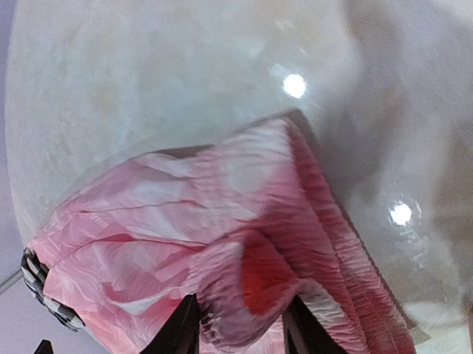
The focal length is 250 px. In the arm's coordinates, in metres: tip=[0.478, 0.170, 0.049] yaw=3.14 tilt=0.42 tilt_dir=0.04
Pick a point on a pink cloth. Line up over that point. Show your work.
Pink cloth: at (185, 206)
Where the gripper would land: (240, 305)
Error right in the picture: about -0.044 m
Error up in the picture: about 0.020 m
Picture right, in the arm's axes = (cos(yaw), sin(yaw)) = (cos(3.14), sin(3.14)) = (-1.000, 0.002)
Picture up, in the arm's axes = (-sin(yaw), cos(yaw)) = (-0.002, -1.000)
Move = error right * picture right + error up * picture up = -0.044 * (-1.000, 0.002) + 0.020 * (-0.002, -1.000) = (0.044, -0.020) m
Target = tip + move = (0.478, 0.170) + (0.044, -0.020) = (0.522, 0.150) m
Length of the move = sqrt(0.044^2 + (-0.020)^2) = 0.048 m
Lined up already (within 0.02 m)? 0.048 >= 0.02, so no
